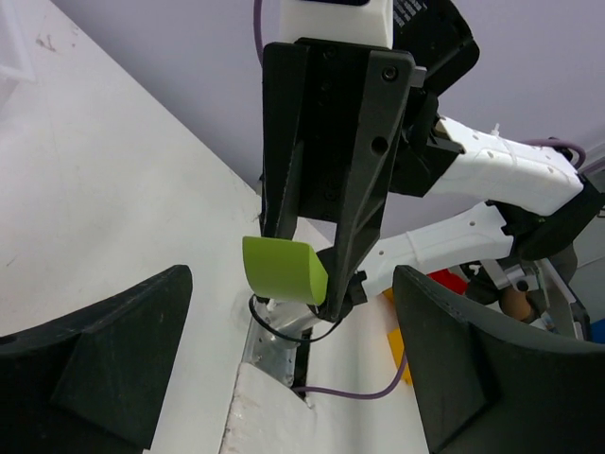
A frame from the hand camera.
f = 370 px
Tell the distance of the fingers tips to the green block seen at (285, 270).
10 millimeters
